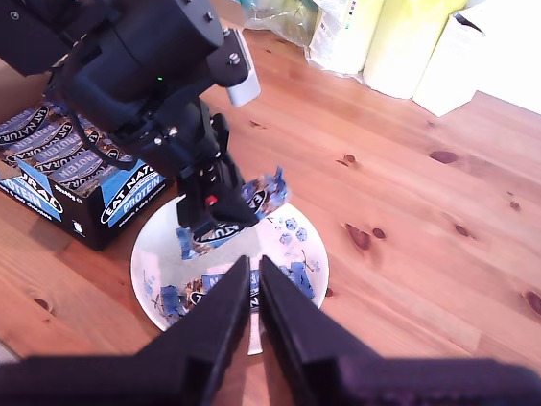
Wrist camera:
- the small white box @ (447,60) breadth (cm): 7
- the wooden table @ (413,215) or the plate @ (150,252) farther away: wooden table
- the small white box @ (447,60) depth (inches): 25
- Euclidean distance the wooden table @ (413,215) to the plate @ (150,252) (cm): 32
